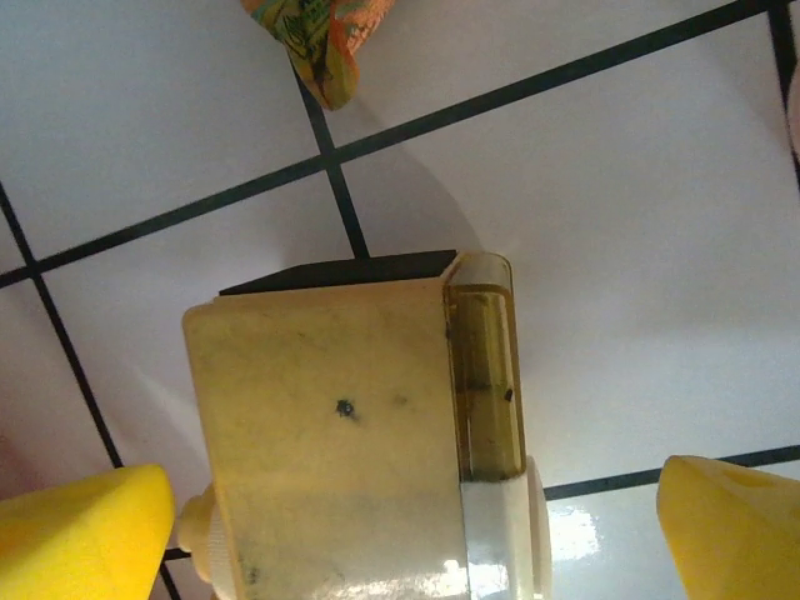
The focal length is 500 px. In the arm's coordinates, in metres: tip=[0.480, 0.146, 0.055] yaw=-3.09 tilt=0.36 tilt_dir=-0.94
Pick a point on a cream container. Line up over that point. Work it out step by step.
Cream container: pixel (338, 438)
Spot straight below the gripper: (410, 487)
Gap right in the image ≈ -0.010 m
Gap up in the image ≈ 0.013 m
Image right, in the arm's axes = (cos(yaw), sin(yaw)) = (cos(-3.09), sin(-3.09)) = (-0.999, -0.052)
Image up, in the arm's axes = (-sin(yaw), cos(yaw)) = (0.052, -0.999)
Move = gap right · image right + gap up · image up = -0.010 · (-0.999, -0.052) + 0.013 · (0.052, -0.999) = (0.011, -0.012) m
Goal = tip + move = (0.480, 0.146) + (0.011, -0.012) = (0.491, 0.134) m
Distance to move = √(0.011² + (-0.012)²) = 0.016 m
Already lined up (within 0.02 m)? 0.016 < 0.02, so yes
